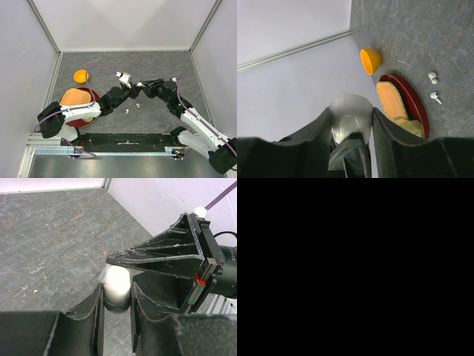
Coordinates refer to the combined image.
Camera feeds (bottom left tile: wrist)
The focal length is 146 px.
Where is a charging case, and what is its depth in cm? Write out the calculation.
Pixel: (117, 278)
Opposite edges: (117, 266), (117, 313)
Span in the image = 313 - 266 = 47 px
Physical span: about 4.2 cm
Distance = focal length * physical span / span in the image = 146 * 4.2 / 47 = 13.0 cm
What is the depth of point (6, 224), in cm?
39.6
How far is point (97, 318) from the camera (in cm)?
7.4
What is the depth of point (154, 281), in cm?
17.5
